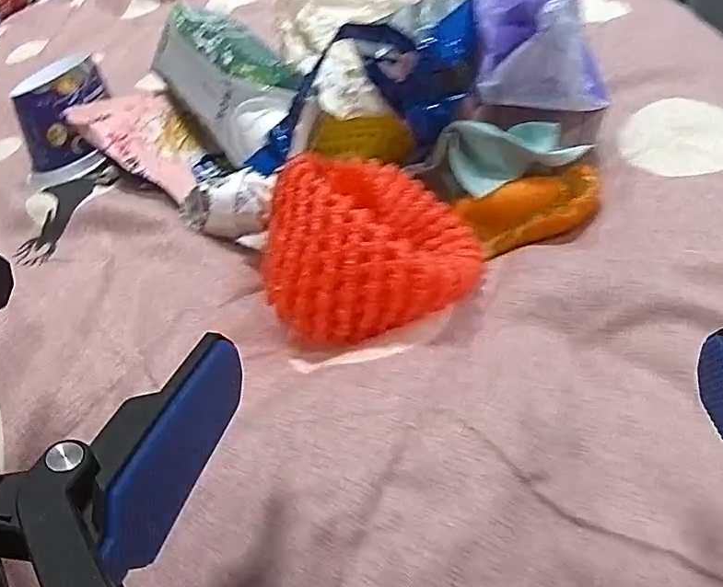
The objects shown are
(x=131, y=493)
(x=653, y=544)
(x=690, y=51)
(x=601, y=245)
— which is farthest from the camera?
(x=690, y=51)

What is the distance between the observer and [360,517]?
0.135m

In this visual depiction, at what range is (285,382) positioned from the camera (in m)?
0.187

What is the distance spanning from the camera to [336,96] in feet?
0.866

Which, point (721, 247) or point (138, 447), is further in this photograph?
point (721, 247)

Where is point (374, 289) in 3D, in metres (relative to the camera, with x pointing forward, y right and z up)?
(0.187, 0.004, 0.001)

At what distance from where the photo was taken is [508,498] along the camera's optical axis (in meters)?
0.139

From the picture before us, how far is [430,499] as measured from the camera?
0.454 ft

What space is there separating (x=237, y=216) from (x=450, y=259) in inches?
3.89

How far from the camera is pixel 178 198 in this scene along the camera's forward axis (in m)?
0.275

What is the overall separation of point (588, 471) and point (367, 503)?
5.9 cm

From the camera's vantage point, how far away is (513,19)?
0.943 feet

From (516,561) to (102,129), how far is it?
0.283 m

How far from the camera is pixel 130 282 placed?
0.232m

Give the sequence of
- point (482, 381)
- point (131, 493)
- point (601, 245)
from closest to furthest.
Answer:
point (131, 493) → point (482, 381) → point (601, 245)

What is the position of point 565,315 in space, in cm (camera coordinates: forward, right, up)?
(18.5, 6.9, -0.9)

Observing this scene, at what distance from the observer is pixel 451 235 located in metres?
0.212

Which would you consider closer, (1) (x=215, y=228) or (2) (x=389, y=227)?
(2) (x=389, y=227)

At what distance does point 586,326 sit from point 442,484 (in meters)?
0.077

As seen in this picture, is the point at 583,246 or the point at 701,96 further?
the point at 701,96

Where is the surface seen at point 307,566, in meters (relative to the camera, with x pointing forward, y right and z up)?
(0.127, -0.016, -0.067)

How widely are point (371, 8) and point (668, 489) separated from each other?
350 millimetres

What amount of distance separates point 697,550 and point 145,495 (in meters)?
0.127
